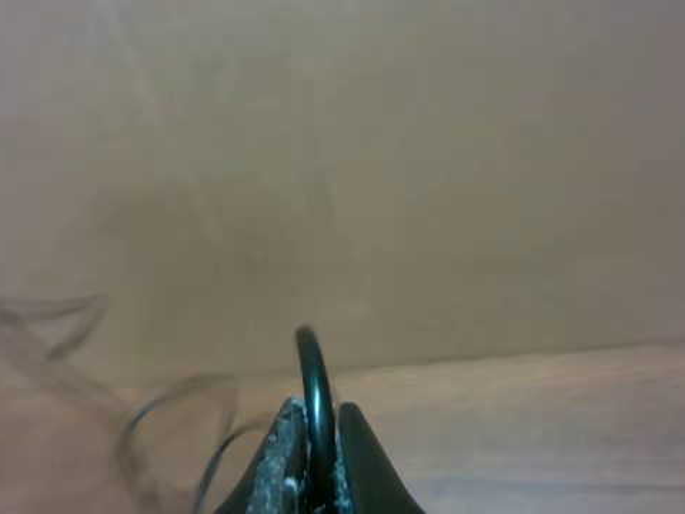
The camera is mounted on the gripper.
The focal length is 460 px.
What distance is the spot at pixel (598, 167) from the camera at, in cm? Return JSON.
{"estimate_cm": 43.6}

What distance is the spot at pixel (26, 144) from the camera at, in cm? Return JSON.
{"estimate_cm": 45.7}

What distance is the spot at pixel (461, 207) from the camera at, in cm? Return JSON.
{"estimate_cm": 47.5}

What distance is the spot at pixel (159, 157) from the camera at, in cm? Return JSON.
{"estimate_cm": 45.8}

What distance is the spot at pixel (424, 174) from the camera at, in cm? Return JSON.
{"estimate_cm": 45.3}

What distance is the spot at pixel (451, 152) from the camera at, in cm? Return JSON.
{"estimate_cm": 43.5}

